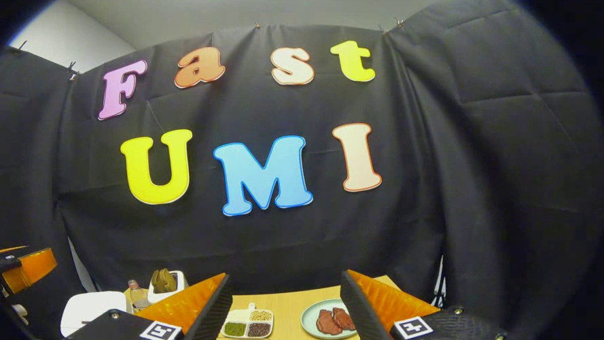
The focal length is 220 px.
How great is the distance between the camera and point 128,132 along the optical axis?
74.4 centimetres

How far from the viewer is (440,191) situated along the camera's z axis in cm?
77.9

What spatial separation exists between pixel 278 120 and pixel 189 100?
1.280 ft

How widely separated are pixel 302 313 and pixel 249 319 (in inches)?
6.73

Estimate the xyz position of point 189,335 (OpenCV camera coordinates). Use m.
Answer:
(-0.044, 0.074, 0.055)

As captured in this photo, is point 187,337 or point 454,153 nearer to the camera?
point 187,337

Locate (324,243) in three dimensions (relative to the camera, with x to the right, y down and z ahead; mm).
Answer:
(95, 335, 841)

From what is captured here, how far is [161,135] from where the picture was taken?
2.534ft

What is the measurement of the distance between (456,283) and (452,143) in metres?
0.63

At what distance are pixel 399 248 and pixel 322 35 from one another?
1.26 m

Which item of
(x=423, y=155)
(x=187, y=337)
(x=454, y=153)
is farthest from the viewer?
(x=423, y=155)

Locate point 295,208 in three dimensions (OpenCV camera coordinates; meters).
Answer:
(-0.023, 0.168, 0.843)

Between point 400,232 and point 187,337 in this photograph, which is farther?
point 400,232

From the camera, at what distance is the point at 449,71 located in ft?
2.29

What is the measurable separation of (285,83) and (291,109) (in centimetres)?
15.1

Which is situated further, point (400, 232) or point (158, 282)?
point (400, 232)

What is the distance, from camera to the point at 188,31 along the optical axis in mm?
919

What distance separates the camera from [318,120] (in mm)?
892

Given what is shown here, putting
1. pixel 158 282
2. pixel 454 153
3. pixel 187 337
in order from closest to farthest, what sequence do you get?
pixel 187 337
pixel 158 282
pixel 454 153

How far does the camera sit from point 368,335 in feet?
0.24

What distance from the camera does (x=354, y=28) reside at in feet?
3.34

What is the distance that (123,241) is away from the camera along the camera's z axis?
68.2 centimetres

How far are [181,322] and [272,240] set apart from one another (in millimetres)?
795
